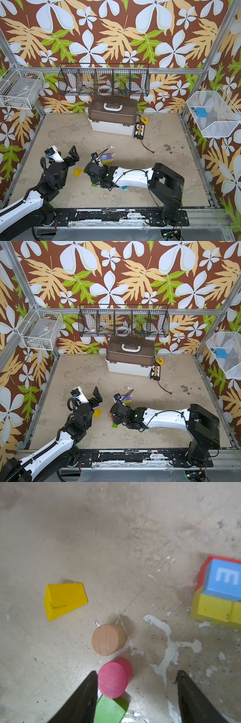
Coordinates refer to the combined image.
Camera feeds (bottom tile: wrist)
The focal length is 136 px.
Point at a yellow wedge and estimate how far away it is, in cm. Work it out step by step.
Location: (64, 601)
Endpoints: (61, 584), (68, 612)
Size in the image = sqrt((68 - 61)^2 + (612 - 584)^2) = 29 px
True size ≈ 3.4 cm
Distance = focal length * true size / size in the image = 136 * 3.4 / 29 = 15.9 cm
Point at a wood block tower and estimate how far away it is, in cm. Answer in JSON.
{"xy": [236, 592], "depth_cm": 11.7}
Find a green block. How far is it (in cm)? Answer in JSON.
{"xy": [110, 710], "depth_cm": 13.7}
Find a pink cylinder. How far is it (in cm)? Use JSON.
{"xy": [114, 678], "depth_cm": 12.8}
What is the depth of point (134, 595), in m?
0.173
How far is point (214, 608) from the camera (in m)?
0.131
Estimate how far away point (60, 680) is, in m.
0.162
